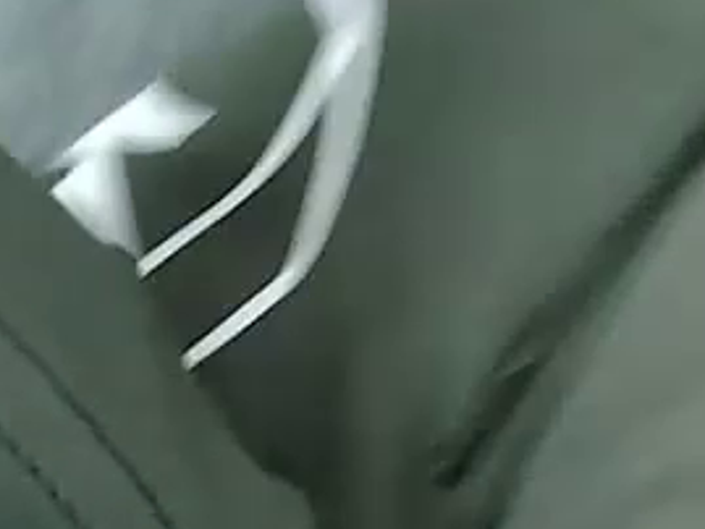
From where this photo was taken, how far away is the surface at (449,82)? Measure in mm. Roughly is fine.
192 mm.

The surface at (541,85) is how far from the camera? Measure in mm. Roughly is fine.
192 mm.

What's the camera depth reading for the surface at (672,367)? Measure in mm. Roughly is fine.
196 mm.

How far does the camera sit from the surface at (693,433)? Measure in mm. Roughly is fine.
198 mm.

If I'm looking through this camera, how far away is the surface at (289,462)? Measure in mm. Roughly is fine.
192 mm.

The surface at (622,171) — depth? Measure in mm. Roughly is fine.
192 mm.

